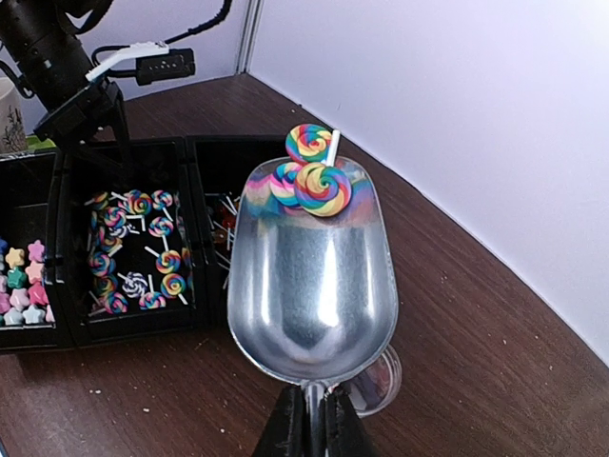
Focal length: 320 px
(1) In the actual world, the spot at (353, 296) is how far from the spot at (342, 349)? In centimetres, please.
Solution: around 2.1 cm
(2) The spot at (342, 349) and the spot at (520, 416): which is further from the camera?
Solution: the spot at (520, 416)
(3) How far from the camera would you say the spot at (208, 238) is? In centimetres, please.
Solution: around 25.2 cm
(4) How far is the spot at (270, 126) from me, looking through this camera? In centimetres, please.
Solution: around 59.3 cm
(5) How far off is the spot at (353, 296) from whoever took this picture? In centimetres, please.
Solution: around 11.5 cm
